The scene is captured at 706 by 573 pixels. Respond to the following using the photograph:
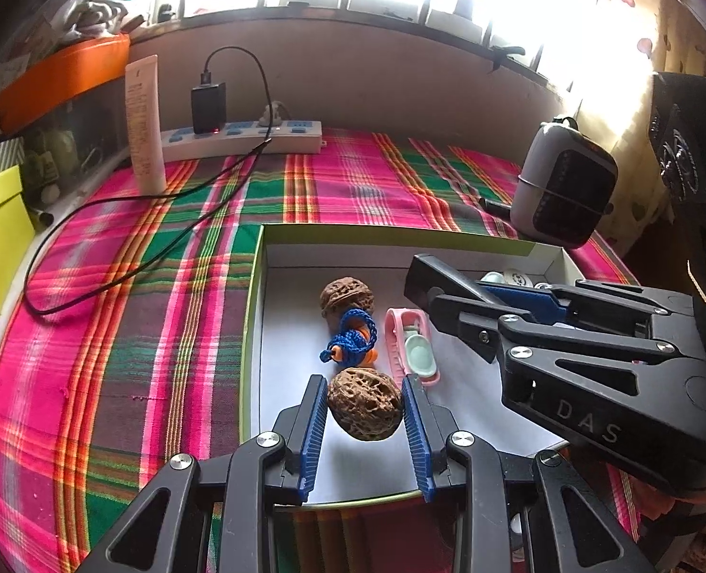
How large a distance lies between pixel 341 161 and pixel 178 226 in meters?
0.20

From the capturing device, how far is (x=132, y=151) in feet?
0.68

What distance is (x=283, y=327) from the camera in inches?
6.28

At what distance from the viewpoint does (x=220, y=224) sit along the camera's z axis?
0.716ft

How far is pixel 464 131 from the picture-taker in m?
0.51

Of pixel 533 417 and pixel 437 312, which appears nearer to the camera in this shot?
pixel 533 417

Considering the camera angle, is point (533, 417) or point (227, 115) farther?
point (227, 115)

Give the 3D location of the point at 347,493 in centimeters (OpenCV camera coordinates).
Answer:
(-0.3, 8.8, 10.3)

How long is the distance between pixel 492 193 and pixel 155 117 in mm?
402

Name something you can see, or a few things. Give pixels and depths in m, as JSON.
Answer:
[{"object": "power strip", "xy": [250, 139], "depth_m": 0.312}, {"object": "brown walnut", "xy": [364, 410], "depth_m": 0.097}, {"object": "grey appliance", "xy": [562, 184], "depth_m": 0.223}, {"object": "plaid cloth", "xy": [364, 184], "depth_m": 0.294}, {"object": "white tube", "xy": [144, 127], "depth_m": 0.194}]

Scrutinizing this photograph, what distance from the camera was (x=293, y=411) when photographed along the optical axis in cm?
9.2

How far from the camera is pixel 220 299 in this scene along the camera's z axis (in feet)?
0.55

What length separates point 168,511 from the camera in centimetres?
4.2

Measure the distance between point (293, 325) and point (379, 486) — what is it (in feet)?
0.32

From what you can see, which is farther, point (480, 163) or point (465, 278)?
point (480, 163)

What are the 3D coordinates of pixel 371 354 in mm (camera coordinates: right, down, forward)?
(9, 34, 144)

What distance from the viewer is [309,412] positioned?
0.294 ft

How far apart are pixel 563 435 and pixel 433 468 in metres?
0.04
